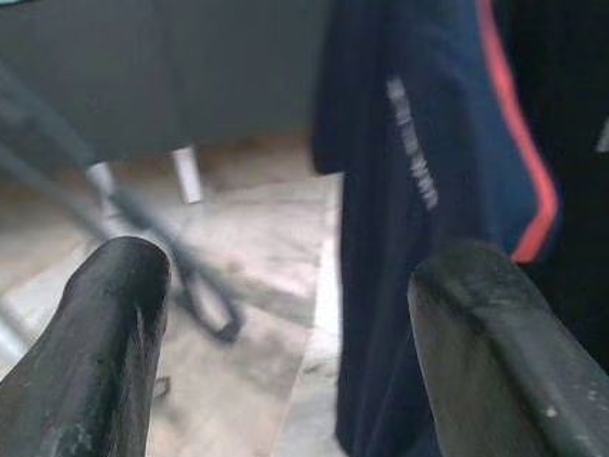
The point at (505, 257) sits 9 centimetres from the camera.
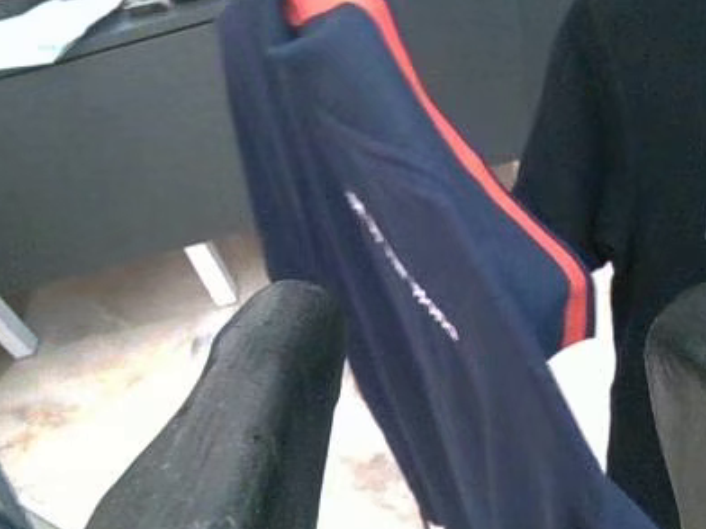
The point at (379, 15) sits 24 centimetres from the camera.
